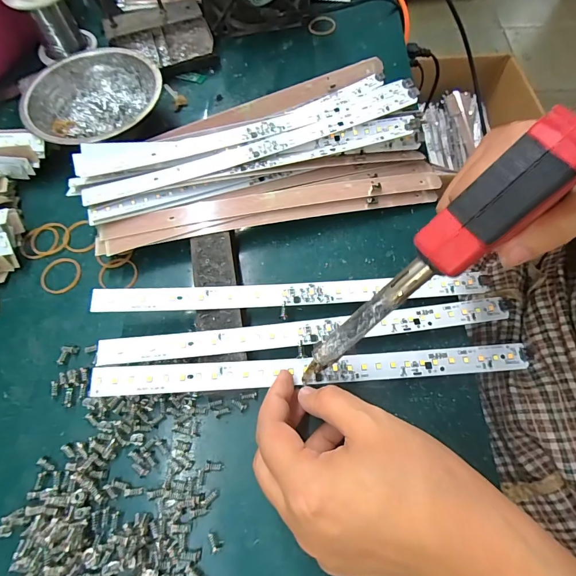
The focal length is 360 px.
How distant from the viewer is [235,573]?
21.1 cm

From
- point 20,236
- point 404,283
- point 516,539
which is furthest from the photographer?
point 20,236

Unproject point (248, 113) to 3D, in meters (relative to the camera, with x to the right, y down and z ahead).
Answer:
(-0.038, -0.167, 0.349)

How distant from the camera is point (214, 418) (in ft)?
0.81

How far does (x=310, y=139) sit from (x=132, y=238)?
166 mm

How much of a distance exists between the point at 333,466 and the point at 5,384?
24.4 cm

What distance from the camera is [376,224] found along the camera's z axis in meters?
0.31

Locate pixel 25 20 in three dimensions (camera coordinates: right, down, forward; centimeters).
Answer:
(-27.4, -27.9, 38.0)

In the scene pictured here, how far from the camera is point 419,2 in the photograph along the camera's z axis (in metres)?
1.53

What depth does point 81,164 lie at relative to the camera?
295 mm

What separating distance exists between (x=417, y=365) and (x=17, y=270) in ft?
1.07

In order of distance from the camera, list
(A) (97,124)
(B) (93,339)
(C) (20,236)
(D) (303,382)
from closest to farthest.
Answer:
1. (D) (303,382)
2. (B) (93,339)
3. (C) (20,236)
4. (A) (97,124)

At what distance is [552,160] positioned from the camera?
0.15 metres

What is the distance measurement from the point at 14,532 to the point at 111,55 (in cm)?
41.5

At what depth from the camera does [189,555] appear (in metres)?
0.21

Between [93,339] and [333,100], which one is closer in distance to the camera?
[93,339]

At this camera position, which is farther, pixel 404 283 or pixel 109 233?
pixel 109 233

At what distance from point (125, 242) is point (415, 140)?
258 mm

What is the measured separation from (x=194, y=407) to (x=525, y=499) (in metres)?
0.24

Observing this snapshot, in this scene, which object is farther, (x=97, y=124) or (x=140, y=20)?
(x=140, y=20)

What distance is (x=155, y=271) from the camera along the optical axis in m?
0.30

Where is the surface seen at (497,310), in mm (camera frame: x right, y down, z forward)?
(152, 16, 265)

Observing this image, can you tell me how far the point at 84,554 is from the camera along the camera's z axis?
0.21m
